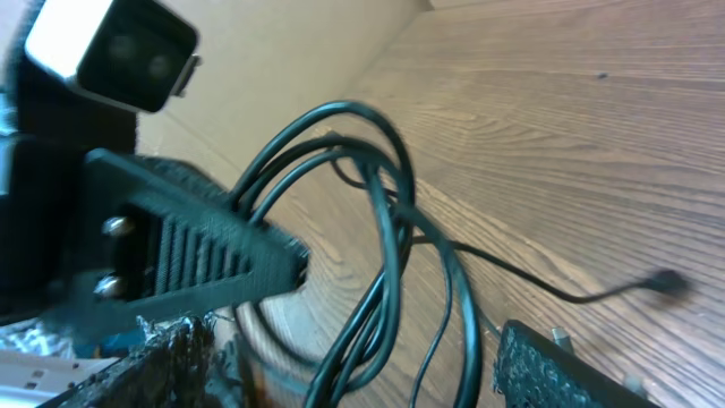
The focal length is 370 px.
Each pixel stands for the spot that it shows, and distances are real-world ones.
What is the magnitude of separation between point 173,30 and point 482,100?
1.596 ft

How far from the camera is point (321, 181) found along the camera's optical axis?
74.5cm

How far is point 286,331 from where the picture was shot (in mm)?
529

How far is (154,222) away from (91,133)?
5.6cm

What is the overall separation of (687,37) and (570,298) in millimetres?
308

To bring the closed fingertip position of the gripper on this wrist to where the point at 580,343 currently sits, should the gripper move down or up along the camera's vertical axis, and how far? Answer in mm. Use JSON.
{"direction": "down", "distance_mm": 74}

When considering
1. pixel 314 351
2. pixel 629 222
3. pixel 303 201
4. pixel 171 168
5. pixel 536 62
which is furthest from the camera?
pixel 303 201

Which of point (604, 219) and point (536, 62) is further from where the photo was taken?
point (536, 62)

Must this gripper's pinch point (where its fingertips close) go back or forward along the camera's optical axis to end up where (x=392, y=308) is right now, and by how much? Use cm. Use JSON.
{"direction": "forward", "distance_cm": 2.4}

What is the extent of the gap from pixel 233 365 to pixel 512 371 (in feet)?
1.650

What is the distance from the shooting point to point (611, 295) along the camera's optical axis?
28.5 cm

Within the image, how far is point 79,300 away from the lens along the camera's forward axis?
0.396 feet

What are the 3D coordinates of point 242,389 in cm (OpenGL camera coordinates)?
(-14.9, -23.9, -46.6)

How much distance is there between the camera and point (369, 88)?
2.842 ft

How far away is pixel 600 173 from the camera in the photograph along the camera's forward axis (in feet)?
1.152

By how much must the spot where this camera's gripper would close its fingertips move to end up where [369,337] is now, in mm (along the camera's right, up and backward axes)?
(4, -11, -29)

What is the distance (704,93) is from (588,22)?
0.220m

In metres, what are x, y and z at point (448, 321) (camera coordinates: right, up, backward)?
(0.089, -0.119, -0.367)

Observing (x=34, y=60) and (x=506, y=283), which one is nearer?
(x=34, y=60)

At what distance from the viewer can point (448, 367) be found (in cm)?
33.9

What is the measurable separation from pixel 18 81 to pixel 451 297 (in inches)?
14.18

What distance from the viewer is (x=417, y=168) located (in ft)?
1.822

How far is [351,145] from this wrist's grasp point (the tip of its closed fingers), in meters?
0.064

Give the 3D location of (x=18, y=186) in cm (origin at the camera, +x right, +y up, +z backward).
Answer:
(-10.1, 0.5, -10.8)

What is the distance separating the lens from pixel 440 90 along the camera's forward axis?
649mm

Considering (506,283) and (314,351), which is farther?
(314,351)

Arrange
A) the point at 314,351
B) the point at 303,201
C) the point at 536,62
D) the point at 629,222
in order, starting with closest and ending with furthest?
1. the point at 629,222
2. the point at 314,351
3. the point at 536,62
4. the point at 303,201
